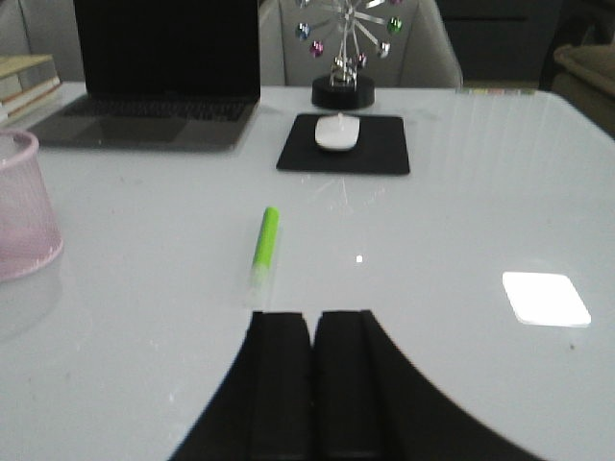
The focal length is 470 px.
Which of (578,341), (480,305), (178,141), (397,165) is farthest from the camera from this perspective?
(178,141)

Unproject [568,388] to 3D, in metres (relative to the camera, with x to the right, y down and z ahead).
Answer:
(0.168, 0.107, 0.304)

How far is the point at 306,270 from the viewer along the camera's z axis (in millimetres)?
411

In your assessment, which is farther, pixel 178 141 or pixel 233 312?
pixel 178 141

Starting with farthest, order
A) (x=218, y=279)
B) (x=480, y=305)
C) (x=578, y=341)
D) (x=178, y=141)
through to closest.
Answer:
1. (x=178, y=141)
2. (x=218, y=279)
3. (x=480, y=305)
4. (x=578, y=341)

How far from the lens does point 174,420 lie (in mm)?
286

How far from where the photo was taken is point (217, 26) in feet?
2.500

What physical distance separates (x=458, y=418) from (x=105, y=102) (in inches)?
32.10

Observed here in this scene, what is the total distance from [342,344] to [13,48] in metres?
1.287

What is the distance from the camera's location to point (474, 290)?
0.386m

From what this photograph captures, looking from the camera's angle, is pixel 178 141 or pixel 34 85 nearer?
pixel 178 141

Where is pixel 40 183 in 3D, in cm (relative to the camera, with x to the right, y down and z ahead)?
(-22.2, -3.0, 40.2)

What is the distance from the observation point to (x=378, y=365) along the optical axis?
0.301 ft

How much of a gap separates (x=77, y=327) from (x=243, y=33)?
0.562 meters

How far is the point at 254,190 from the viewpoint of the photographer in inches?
21.23

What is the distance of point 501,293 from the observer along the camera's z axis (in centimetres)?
38.3

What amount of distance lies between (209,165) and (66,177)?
0.167m

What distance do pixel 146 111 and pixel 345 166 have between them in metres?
0.345

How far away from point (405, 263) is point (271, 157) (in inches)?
10.54

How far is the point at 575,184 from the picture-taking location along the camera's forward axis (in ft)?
1.789

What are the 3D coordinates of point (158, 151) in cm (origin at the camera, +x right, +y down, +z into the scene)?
(-19.6, -9.2, 63.6)

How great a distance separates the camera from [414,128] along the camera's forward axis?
2.318 ft

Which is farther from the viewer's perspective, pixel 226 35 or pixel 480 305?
pixel 226 35
